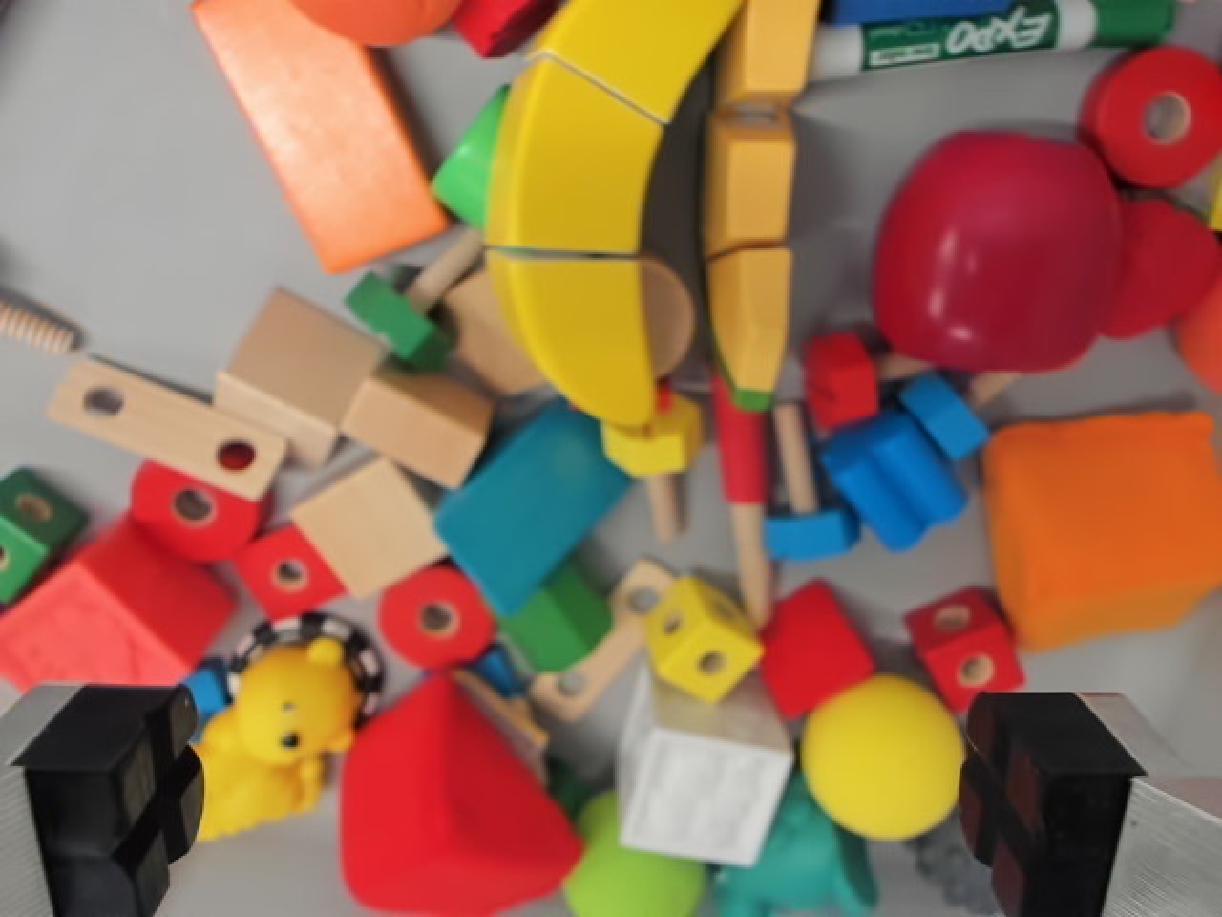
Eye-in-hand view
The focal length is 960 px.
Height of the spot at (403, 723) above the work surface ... 3 cm
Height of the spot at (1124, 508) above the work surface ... 4 cm
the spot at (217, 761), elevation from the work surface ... 4 cm
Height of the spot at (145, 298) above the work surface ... 0 cm
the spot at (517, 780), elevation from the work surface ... 5 cm
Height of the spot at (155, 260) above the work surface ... 0 cm
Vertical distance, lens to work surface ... 35 cm
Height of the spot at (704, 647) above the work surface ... 3 cm
